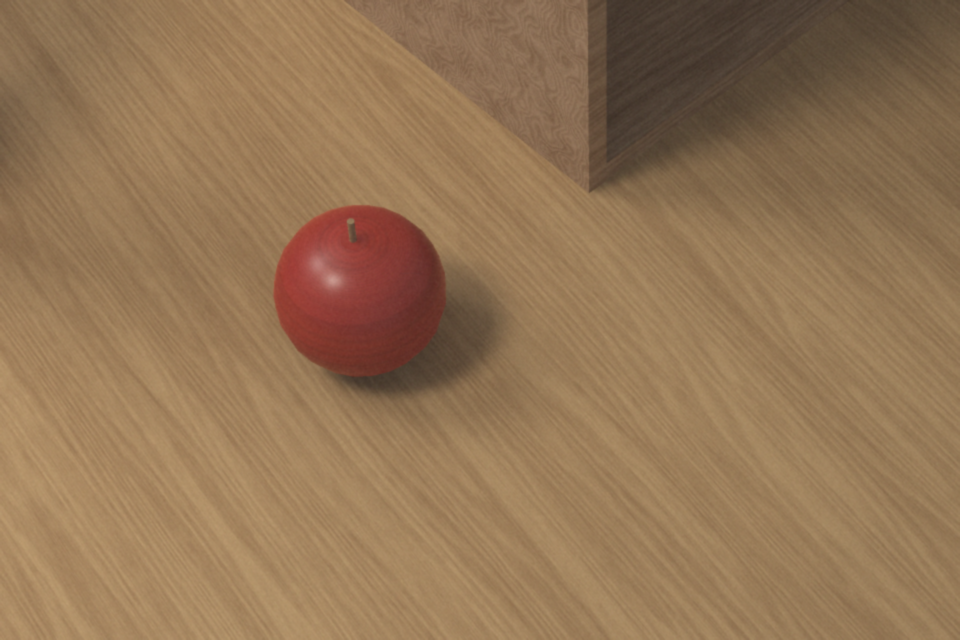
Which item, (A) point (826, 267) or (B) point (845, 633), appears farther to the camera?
(A) point (826, 267)

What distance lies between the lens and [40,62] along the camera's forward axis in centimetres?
93.4

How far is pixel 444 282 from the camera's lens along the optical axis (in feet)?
2.67

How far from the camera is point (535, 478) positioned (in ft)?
2.63

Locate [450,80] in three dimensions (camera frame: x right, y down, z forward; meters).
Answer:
(-0.012, -0.095, 0.914)

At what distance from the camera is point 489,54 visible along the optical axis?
87.6 centimetres

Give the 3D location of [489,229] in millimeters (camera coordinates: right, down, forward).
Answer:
(4, -34, 870)

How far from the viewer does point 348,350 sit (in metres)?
0.80

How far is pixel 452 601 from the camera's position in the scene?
2.534 feet

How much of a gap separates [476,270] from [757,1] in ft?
0.56

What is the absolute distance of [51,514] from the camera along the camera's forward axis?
80.1 cm

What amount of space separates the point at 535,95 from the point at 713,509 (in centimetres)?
17.8

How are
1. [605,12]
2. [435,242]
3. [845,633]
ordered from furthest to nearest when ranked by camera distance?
[435,242], [605,12], [845,633]

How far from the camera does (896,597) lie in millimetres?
766

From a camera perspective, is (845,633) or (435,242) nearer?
(845,633)

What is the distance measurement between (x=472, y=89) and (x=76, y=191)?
159 millimetres

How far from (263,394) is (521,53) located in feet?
0.52

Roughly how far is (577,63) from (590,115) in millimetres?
25

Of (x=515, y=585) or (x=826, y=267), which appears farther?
(x=826, y=267)

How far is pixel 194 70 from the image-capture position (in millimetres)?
927

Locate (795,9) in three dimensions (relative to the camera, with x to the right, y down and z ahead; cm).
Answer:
(12.6, -12.4, 92.0)

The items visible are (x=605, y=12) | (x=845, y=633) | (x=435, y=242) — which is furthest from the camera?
(x=435, y=242)

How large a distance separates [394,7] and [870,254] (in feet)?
0.70
